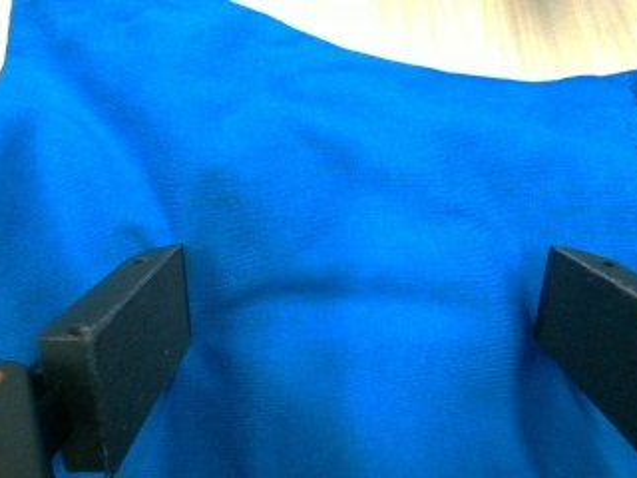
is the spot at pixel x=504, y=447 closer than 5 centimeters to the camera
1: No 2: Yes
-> 1
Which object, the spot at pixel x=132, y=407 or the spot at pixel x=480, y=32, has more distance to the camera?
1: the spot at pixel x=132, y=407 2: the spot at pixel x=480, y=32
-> 2
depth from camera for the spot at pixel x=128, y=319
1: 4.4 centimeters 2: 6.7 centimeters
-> 2
